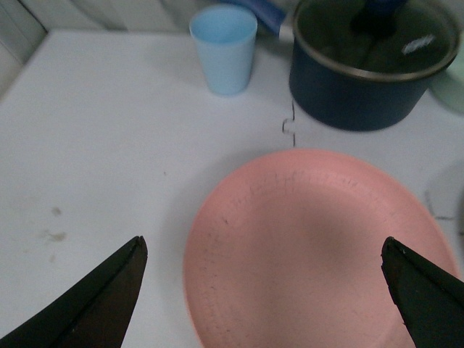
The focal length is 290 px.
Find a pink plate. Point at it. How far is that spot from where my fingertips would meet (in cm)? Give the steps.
Where the fingertips would meet: pixel (257, 239), depth ≈ 10.2 cm
Pink plate: pixel (283, 260), depth ≈ 26.8 cm
Forward = object depth - fingertip depth = 26.8 - 10.2 = 16.6 cm
Right of the fingertips ≈ 3.9 cm
Down from the fingertips ≈ 5.5 cm
Total distance = sqrt(forward^2 + right^2 + down^2) = sqrt(16.6^2 + 3.9^2 + 5.5^2) = 17.9 cm
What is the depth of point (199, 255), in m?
0.257
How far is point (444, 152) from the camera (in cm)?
32.6
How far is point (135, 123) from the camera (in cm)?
36.8
